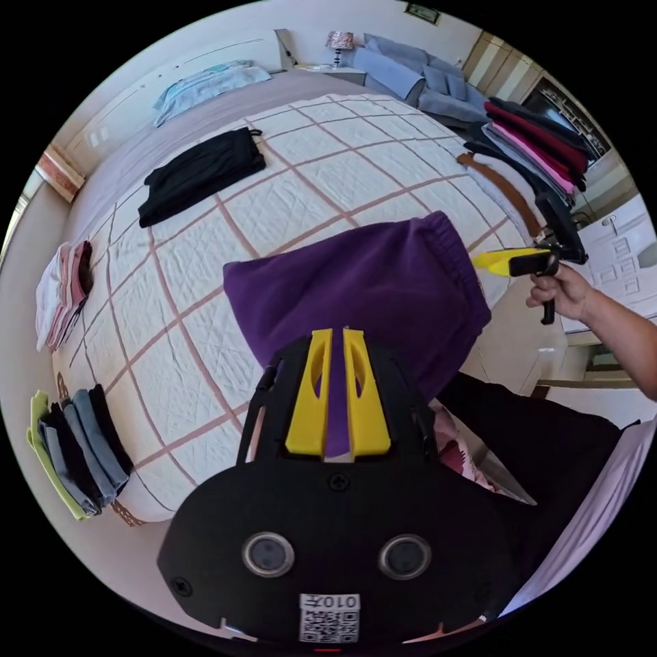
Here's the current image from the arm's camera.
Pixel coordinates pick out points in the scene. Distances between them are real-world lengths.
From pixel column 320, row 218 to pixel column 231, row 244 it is 8.4 inches.
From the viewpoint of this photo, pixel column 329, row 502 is 1.6 inches away.
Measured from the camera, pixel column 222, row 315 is 14.0 inches away.
